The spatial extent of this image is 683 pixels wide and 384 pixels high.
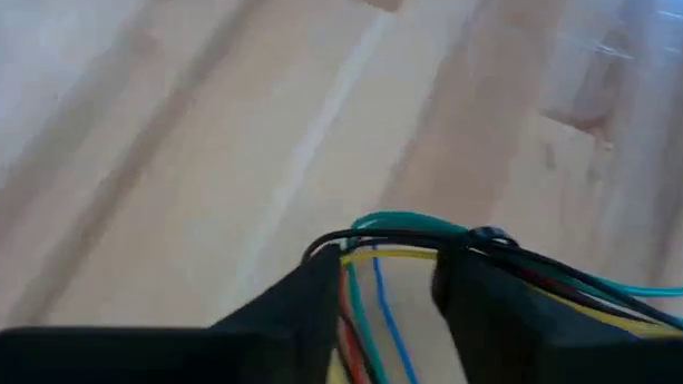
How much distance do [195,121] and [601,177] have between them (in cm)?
20.0

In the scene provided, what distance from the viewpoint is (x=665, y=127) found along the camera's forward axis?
182mm

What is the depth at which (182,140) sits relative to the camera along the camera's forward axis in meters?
0.174

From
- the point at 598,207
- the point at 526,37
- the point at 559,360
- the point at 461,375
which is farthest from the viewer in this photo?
the point at 526,37

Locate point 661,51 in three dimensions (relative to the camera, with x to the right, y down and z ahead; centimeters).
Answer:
(17.7, -7.8, 19.6)

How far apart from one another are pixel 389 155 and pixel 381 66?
50 millimetres

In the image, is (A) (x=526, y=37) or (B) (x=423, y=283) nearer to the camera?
(B) (x=423, y=283)

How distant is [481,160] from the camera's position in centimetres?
17.5

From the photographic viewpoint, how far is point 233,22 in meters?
0.194

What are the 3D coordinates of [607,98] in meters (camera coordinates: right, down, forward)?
(0.140, -0.049, 0.186)

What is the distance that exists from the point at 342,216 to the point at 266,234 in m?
0.035

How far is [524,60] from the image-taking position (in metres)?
0.192

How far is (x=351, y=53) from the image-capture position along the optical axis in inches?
7.48

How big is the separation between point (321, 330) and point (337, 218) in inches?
3.50

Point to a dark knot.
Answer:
[490, 234]

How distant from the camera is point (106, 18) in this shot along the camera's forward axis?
0.632 feet

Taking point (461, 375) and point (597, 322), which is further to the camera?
point (461, 375)

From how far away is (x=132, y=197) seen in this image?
0.165 m
